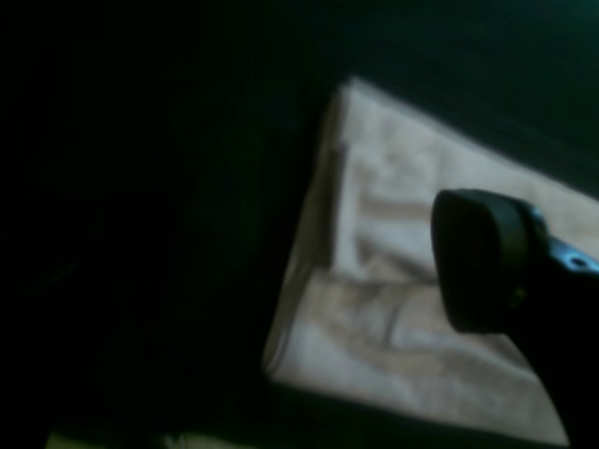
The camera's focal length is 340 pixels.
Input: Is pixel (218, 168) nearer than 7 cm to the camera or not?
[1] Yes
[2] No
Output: 2
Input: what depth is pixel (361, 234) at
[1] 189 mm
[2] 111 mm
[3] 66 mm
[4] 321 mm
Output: 1
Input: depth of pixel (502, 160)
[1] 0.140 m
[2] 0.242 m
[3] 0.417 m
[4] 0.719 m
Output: 2
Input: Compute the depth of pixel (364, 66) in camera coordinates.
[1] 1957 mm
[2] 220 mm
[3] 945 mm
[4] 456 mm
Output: 2
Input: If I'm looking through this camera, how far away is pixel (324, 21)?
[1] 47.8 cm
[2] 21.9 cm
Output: 2
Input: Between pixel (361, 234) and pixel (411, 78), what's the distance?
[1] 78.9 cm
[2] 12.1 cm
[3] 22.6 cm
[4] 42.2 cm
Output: 2
